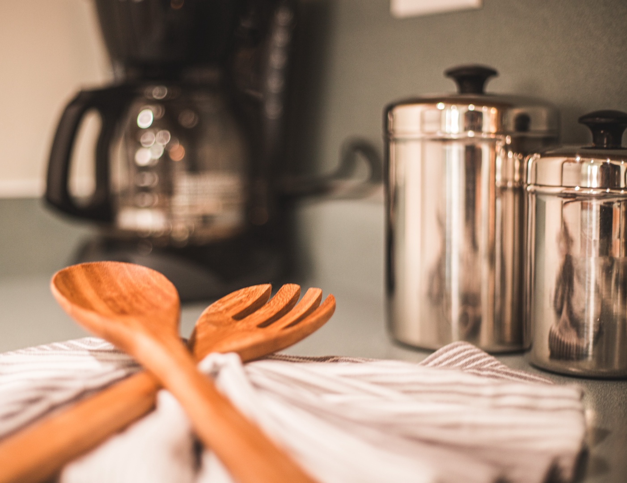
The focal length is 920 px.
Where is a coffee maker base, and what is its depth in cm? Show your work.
Pixel: (196, 263)
Endpoints: (79, 252), (284, 273)
Size in pixels = √((284 − 79)² + (273 − 252)²) = 206 px
Actual size ≈ 18.3 cm
Depth = focal length × actual size / size in pixels = 920 × 18.3 / 206 = 81.7 cm
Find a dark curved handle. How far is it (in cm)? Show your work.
Pixel: (65, 147)
Endpoints: (71, 213), (98, 90)
Size in pixels = √((98 − 71)² + (213 − 90)²) = 126 px
Actual size ≈ 11.3 cm
Depth = focal length × actual size / size in pixels = 920 × 11.3 / 126 = 82.5 cm
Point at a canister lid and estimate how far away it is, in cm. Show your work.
Pixel: (471, 112)
Endpoints: (385, 112), (557, 112)
Size in pixels = 557 − 385 = 172 px
Actual size ≈ 12.4 cm
Depth = focal length × actual size / size in pixels = 920 × 12.4 / 172 = 66.3 cm
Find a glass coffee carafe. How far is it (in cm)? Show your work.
Pixel: (160, 163)
Endpoints: (57, 135), (247, 188)
Size in pixels = √((247 − 57)² + (188 − 135)²) = 197 px
Actual size ≈ 18.2 cm
Depth = focal length × actual size / size in pixels = 920 × 18.2 / 197 = 85.0 cm
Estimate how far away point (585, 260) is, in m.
0.611
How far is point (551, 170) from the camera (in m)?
0.612
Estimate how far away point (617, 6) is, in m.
0.712
